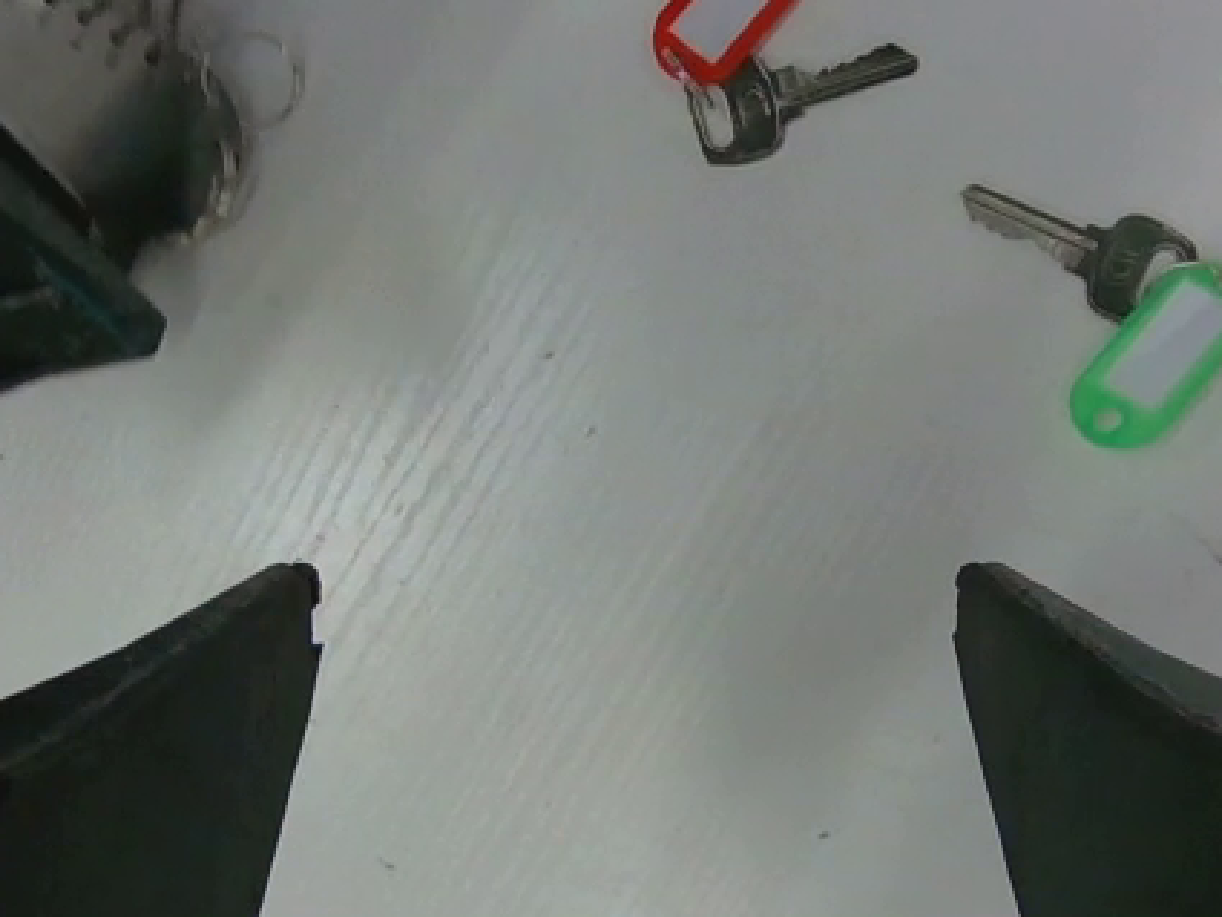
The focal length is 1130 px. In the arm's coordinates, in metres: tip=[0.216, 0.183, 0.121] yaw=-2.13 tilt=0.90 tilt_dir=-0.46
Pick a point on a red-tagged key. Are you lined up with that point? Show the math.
Red-tagged key: at (749, 10)
Spot straight below the gripper: (699, 532)
Error right in the picture ≈ 0.012 m
Error up in the picture ≈ 0.120 m
Picture right, in the arm's axes = (cos(yaw), sin(yaw)) = (cos(-2.13), sin(-2.13)) = (-0.531, -0.848)
Picture up, in the arm's axes = (-sin(yaw), cos(yaw)) = (0.848, -0.531)
Move = error right * picture right + error up * picture up = 0.012 * (-0.531, -0.848) + 0.120 * (0.848, -0.531) = (0.095, -0.074) m
New position = tip + move = (0.216, 0.183) + (0.095, -0.074) = (0.311, 0.109) m
Length of the move = sqrt(0.095^2 + (-0.074)^2) = 0.120 m
Lined up (within 0.02 m)? 0.120 >= 0.02, so no
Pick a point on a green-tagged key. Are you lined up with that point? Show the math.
Green-tagged key: at (1154, 343)
Spot straight below the gripper: (699, 532)
Error right in the picture ≈ 0.098 m
Error up in the picture ≈ 0.041 m
Picture right, in the arm's axes = (cos(yaw), sin(yaw)) = (cos(-2.13), sin(-2.13)) = (-0.531, -0.848)
Picture up, in the arm's axes = (-sin(yaw), cos(yaw)) = (0.848, -0.531)
Move = error right * picture right + error up * picture up = 0.098 * (-0.531, -0.848) + 0.041 * (0.848, -0.531) = (-0.017, -0.105) m
New position = tip + move = (0.216, 0.183) + (-0.017, -0.105) = (0.199, 0.078) m
Length of the move = sqrt((-0.017)^2 + (-0.105)^2) = 0.106 m
Lined up (within 0.02 m)? 0.106 >= 0.02, so no
